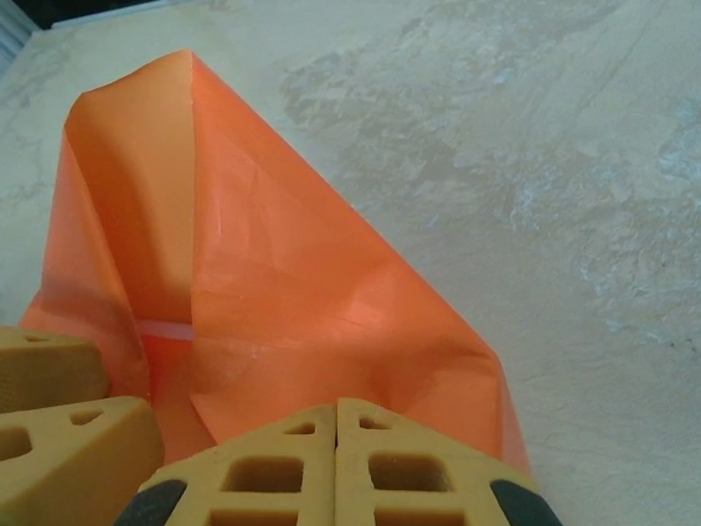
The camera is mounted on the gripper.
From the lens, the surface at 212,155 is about 3.7 in away.
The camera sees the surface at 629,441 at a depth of 8.3 in.
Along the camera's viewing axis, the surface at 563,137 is 11.3 in out.
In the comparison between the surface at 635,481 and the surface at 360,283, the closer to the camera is the surface at 360,283.
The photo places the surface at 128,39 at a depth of 21.1 in.
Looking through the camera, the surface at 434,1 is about 15.1 in away.
